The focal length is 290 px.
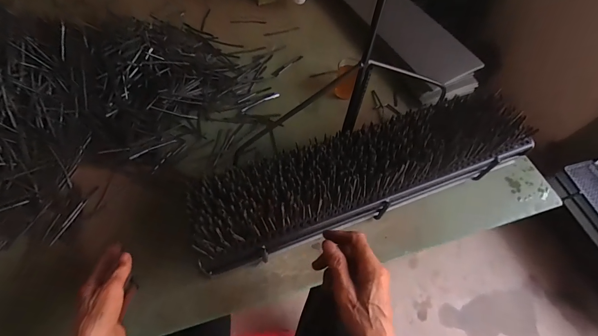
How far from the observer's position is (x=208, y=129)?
0.627m

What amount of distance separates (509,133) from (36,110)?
0.885 m

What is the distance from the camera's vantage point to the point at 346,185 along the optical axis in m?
0.451

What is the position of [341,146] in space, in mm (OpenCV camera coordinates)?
(70, -35, 479)

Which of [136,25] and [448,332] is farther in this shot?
[448,332]

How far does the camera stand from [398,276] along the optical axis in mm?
1058

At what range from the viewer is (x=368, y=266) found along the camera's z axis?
328 mm

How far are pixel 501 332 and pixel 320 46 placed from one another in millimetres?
1129

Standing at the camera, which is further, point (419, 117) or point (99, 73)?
point (99, 73)

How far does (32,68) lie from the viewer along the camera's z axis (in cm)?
55.5

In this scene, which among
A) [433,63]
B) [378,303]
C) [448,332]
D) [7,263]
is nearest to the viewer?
[378,303]

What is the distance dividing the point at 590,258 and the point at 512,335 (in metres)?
0.387

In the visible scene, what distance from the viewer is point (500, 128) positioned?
500mm

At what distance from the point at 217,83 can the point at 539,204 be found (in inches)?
28.00

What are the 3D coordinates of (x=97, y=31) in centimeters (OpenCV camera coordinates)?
(-43.5, -29.5, 61.9)

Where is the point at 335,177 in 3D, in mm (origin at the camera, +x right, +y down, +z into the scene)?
(57, 15, 453)

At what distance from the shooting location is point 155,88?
0.630 m

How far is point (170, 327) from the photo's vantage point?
449 mm

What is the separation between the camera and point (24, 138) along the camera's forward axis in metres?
0.558

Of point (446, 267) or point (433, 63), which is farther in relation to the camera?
point (446, 267)

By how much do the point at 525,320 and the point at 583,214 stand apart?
41.7cm

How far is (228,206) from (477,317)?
1061mm

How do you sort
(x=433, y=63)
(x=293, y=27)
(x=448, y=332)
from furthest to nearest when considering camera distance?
(x=448, y=332) > (x=293, y=27) > (x=433, y=63)
